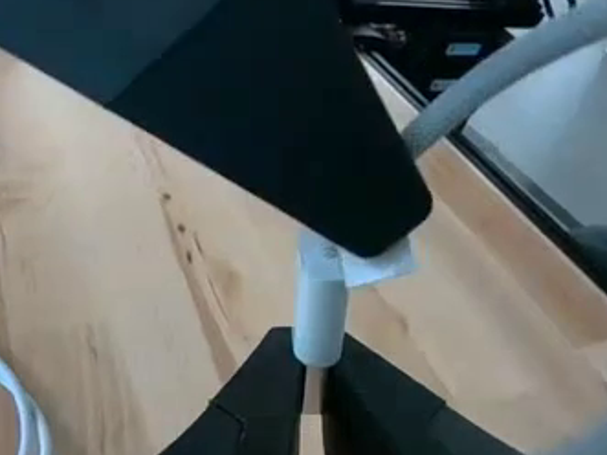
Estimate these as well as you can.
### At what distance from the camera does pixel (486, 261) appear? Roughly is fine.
Looks like 14 in.

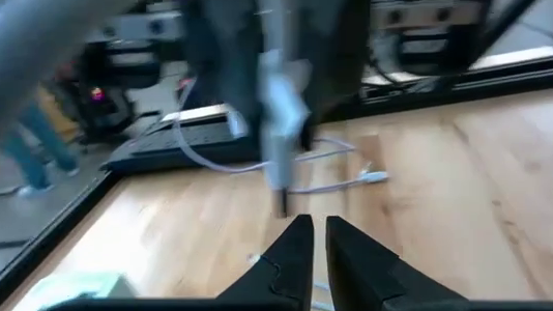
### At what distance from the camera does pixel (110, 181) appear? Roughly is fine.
Looks like 21 in.

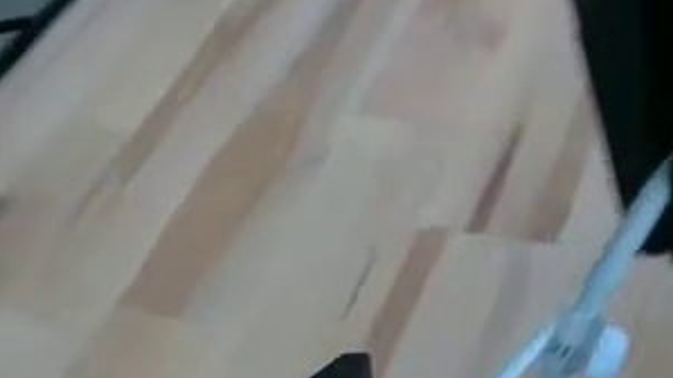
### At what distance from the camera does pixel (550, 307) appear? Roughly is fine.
Looks like 7 in.

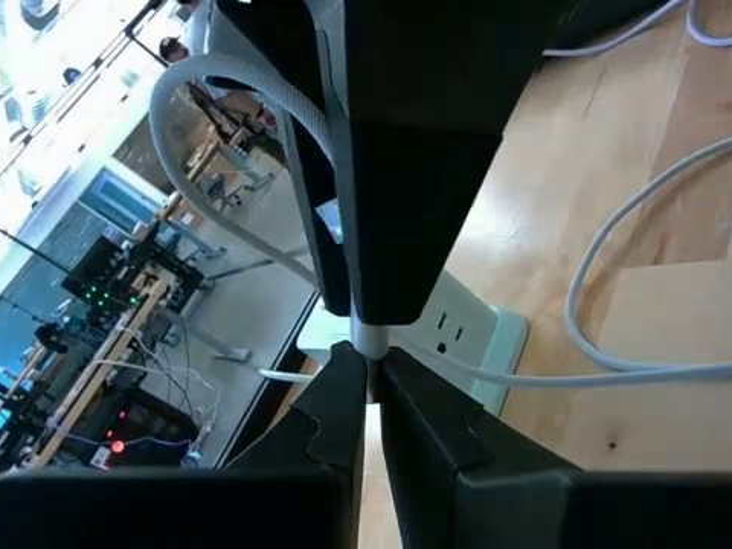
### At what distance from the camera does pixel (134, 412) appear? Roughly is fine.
Looks like 109 in.

